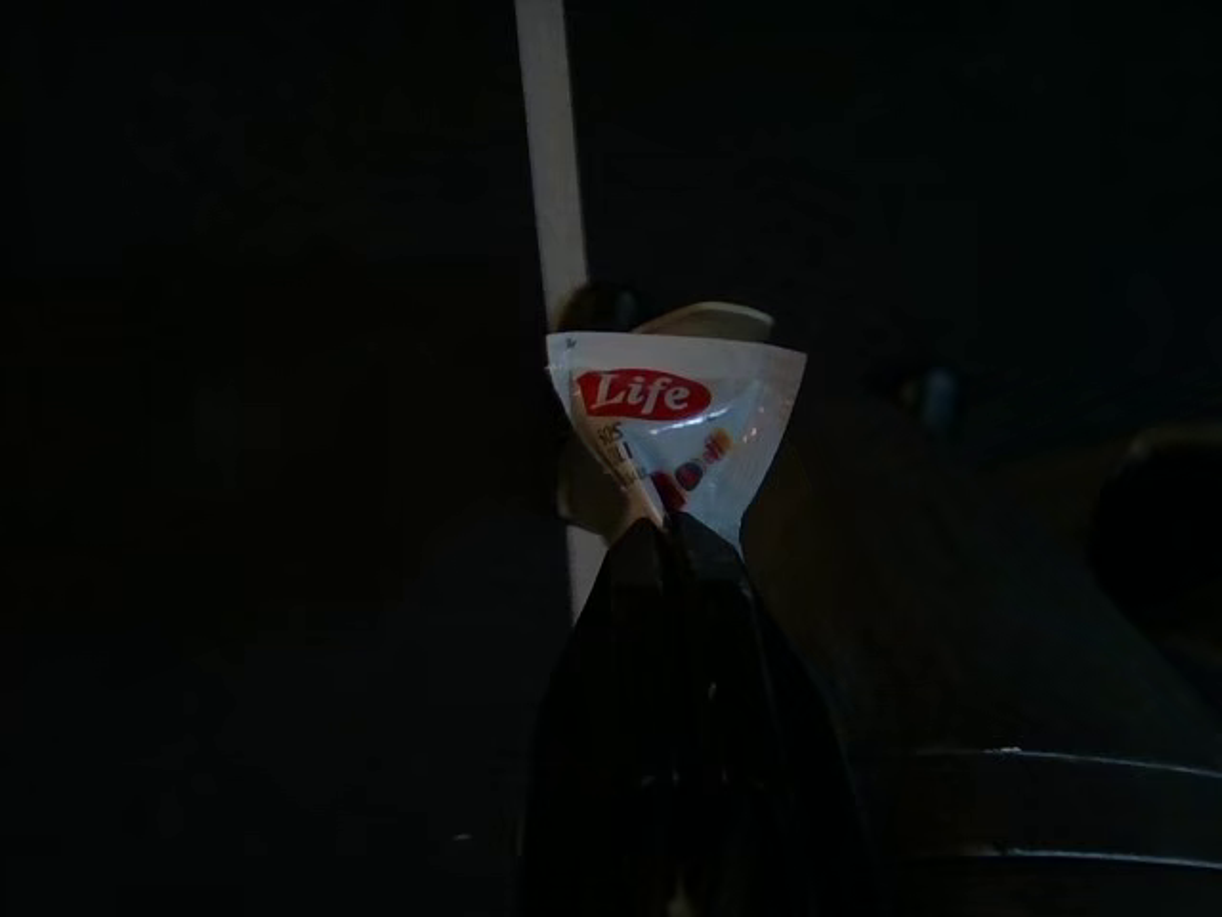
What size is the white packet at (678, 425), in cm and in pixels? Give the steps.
Physical size ≈ 3.6 cm
Edge pixels: (557, 391), (774, 452)
Size in the image = sqrt((774 - 557)^2 + (452 - 391)^2) = 225 px
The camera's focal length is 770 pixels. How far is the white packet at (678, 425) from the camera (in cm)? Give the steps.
Distance = focal length * physical size / size in the image = 770 * 3.6 / 225 = 12.3 cm
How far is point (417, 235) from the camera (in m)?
0.495
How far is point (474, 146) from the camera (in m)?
0.492
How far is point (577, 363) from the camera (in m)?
0.127
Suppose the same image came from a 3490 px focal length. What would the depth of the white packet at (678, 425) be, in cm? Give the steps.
Distance = focal length * physical size / size in the image = 3490 * 3.6 / 225 = 55.8 cm
